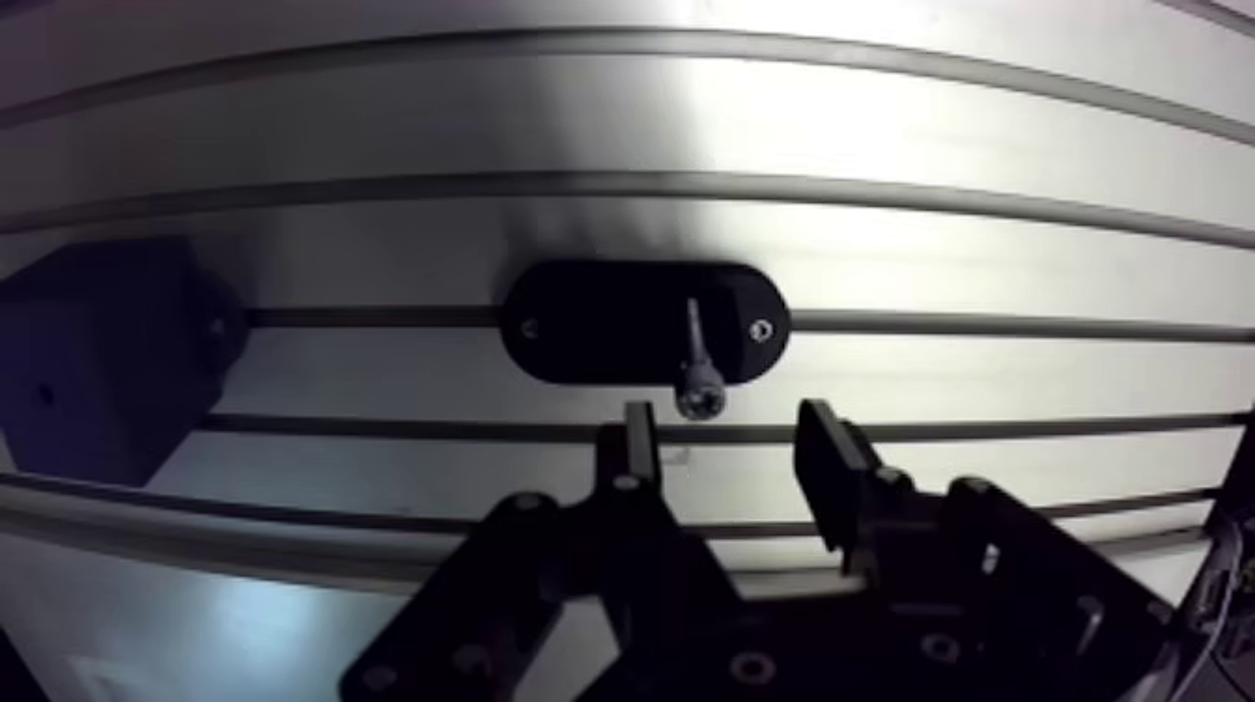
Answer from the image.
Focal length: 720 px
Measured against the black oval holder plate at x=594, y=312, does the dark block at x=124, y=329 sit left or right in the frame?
left
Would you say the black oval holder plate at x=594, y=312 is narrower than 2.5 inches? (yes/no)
yes
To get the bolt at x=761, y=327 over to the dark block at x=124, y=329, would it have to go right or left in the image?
left
